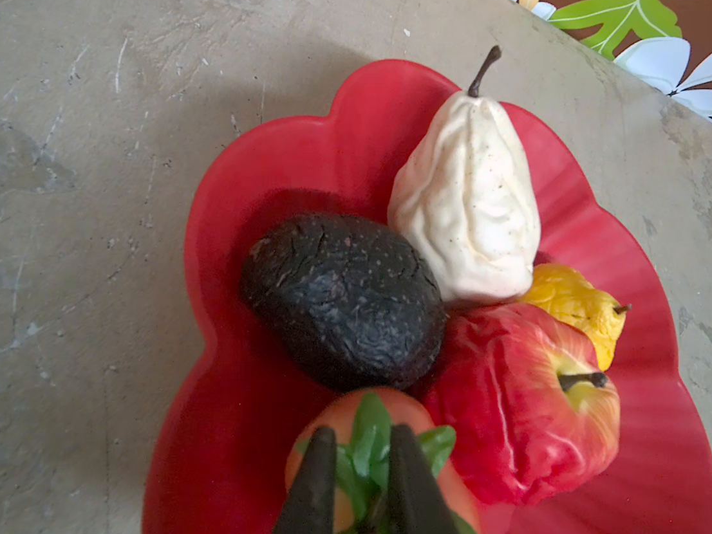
Would the red apple at 525,397 mostly fit inside a crop of the image's right half?

yes

Along the image's horizontal, which way should someone push the avocado at 336,282 to move it toward the red apple at 525,397, left or right?

right

